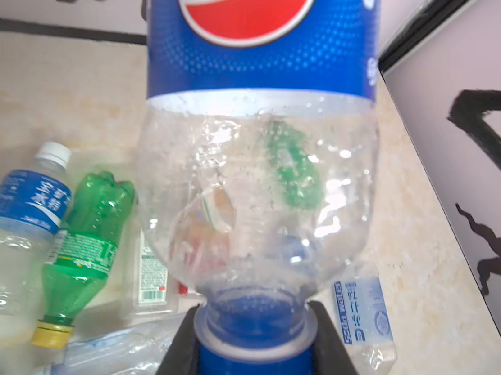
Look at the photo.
Suppose the lens is sharp at the distance of the blue-labelled bottle at (241, 12). Is the green bottle at (79, 263) blurry from being in front of the focus or behind the focus?
Answer:
behind the focus
Hauling the green bottle at (79, 263) over to the blue-labelled bottle at (241, 12), which side of the green bottle at (79, 263) is the trailing side, right or left?
Answer:
left
Packing a shelf left to right in the order shown in the photo, does the green bottle at (79, 263) go in before or after the blue-labelled bottle at (241, 12)?
Answer:
before
Making a collage where they overlap and the real depth order is kept, which of the blue-labelled bottle at (241, 12) or the green bottle at (79, 263) goes in front?
Answer:
the blue-labelled bottle
